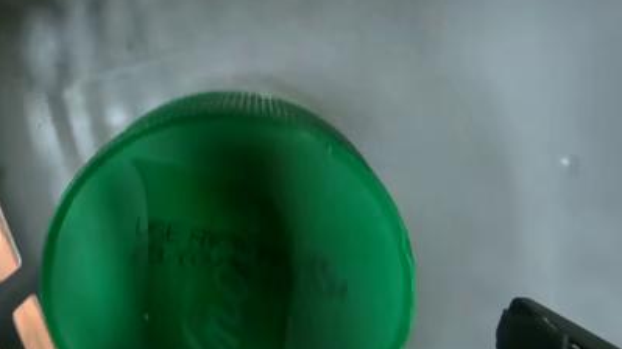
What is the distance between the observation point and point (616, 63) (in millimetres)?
179

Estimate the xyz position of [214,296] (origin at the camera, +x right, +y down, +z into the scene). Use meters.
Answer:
(-0.017, 0.021, 0.086)

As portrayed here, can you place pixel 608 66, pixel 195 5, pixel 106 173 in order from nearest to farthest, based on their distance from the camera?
pixel 106 173 → pixel 195 5 → pixel 608 66

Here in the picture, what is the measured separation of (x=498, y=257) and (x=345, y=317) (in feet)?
0.391

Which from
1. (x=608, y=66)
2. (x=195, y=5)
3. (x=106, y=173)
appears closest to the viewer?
(x=106, y=173)

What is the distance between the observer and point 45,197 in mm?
161

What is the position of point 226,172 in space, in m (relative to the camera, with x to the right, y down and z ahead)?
(-0.014, 0.000, 0.081)

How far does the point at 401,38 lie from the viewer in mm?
167

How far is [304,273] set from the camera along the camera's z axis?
0.086 meters

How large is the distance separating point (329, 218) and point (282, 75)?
91mm

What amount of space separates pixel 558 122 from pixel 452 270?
0.062m

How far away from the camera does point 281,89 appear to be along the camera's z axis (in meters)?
0.167

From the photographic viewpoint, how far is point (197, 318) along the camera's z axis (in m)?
0.087

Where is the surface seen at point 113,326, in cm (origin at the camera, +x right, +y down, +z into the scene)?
(-3.5, 2.7, 8.7)

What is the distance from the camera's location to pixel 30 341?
145mm

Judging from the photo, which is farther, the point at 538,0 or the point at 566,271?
the point at 566,271

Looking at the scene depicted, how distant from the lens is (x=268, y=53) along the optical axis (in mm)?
163

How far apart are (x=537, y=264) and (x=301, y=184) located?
143mm

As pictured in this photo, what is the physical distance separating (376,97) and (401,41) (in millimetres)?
20

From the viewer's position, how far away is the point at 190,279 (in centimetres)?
8.5

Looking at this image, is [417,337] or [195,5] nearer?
[195,5]

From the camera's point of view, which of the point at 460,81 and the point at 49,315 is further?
the point at 460,81

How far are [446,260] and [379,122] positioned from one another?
5.6 centimetres
